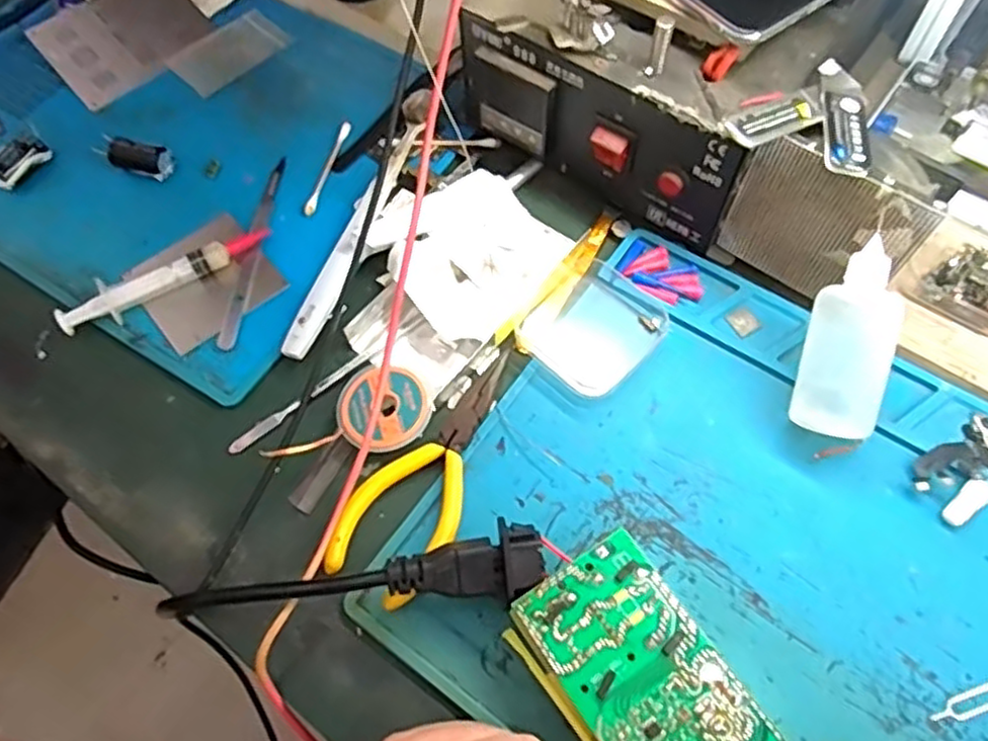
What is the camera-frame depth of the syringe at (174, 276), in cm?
38.0
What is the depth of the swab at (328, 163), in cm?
42.1
